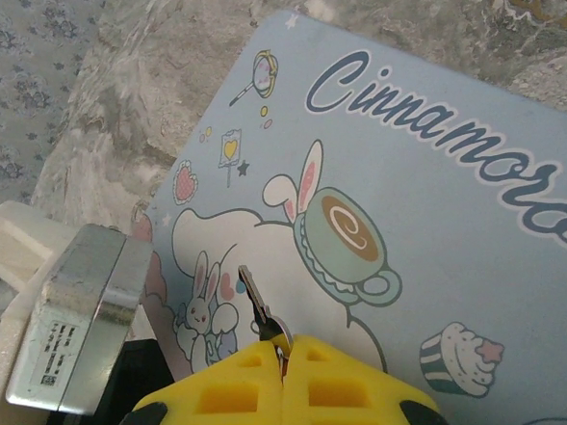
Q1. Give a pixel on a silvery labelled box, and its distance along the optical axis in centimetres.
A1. (76, 315), 9.2 cm

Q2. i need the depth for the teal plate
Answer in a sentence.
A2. I can't answer that: there isn't a teal plate in the photo.

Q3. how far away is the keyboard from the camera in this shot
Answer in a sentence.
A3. I don't see any keyboard in this image.

